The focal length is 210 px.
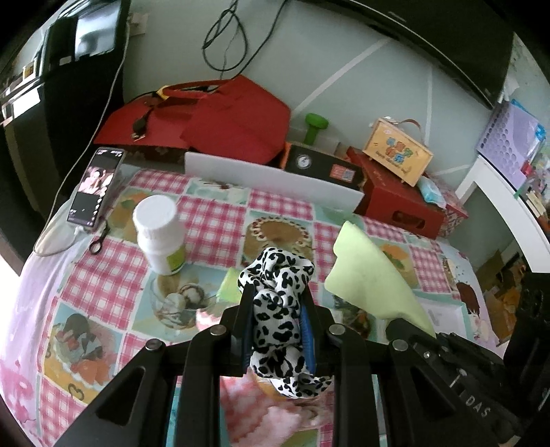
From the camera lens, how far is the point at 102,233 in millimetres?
258

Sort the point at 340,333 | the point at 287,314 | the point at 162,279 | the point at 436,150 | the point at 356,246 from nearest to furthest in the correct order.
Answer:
the point at 340,333 < the point at 287,314 < the point at 356,246 < the point at 162,279 < the point at 436,150

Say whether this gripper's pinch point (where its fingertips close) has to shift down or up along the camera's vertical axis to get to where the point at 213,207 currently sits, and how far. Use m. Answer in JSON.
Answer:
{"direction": "up", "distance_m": 0.085}

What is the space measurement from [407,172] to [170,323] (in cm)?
69.5

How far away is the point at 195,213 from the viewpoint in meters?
0.33

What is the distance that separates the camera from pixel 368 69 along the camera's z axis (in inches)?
17.94

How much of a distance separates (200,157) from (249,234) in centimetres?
21.3

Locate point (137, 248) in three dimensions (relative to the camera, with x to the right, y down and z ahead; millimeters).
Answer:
(-204, 18, 268)

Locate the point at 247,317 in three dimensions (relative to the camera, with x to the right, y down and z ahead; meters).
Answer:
(-0.012, 0.036, 0.089)

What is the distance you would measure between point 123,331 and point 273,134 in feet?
1.45

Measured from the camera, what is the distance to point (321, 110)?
0.59 m

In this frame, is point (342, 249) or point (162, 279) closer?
point (342, 249)

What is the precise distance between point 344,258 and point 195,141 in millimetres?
384

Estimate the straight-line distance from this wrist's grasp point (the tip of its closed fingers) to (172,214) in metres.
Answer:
0.14

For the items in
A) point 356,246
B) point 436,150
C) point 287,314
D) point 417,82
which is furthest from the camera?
point 436,150

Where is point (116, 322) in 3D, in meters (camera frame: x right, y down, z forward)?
(-0.198, 0.107, 0.193)

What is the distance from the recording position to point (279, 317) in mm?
97

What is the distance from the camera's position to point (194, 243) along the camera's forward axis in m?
0.30

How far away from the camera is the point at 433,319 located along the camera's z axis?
0.30 meters

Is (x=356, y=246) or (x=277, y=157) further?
(x=277, y=157)

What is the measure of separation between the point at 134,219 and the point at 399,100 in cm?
79.0

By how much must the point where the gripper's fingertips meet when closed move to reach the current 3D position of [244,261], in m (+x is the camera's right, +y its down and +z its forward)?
(-0.043, 0.002, 0.174)

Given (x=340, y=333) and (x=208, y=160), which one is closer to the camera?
(x=340, y=333)

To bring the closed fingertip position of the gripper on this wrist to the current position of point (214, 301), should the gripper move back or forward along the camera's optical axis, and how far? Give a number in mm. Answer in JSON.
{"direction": "forward", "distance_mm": 125}

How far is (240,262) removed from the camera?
30.2cm

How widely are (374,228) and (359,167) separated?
0.14 metres

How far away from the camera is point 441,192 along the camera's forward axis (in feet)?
1.92
